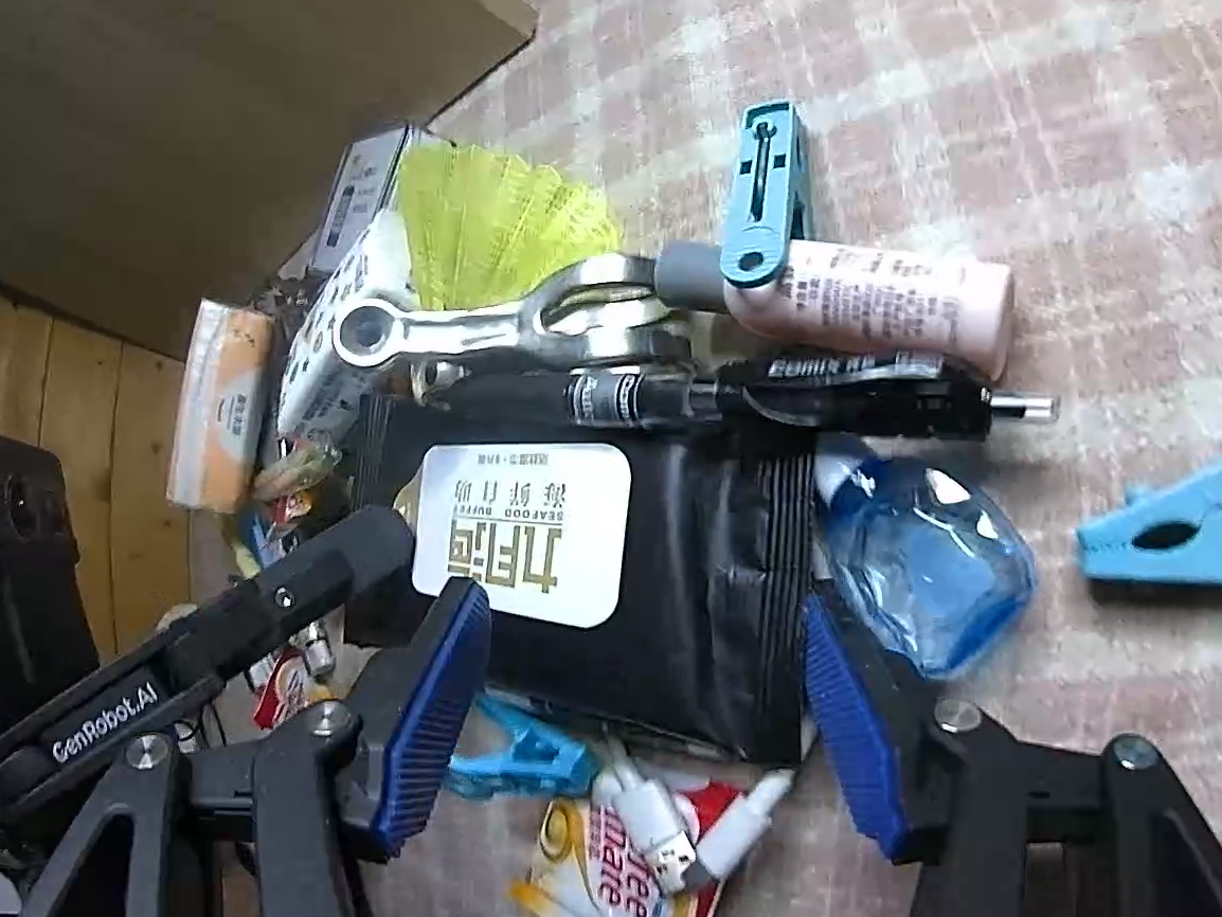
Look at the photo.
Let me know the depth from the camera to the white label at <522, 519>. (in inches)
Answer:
About 6 in.
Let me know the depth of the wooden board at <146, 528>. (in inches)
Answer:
About 20 in.
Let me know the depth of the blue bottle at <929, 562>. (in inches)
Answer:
About 4 in.
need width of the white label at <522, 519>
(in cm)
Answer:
It's about 4 cm across.
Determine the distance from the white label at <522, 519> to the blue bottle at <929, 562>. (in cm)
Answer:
Approximately 9 cm.
